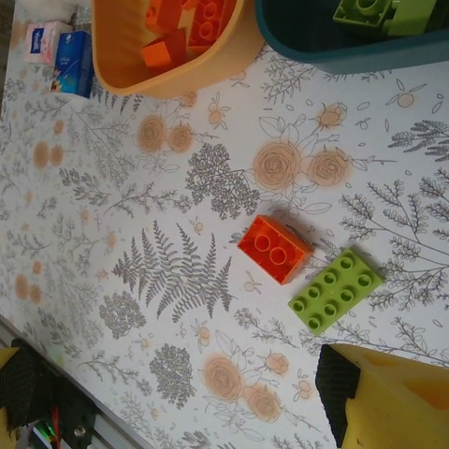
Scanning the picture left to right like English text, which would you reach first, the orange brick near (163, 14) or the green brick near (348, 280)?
the orange brick
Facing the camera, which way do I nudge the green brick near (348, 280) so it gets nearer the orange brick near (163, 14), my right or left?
right
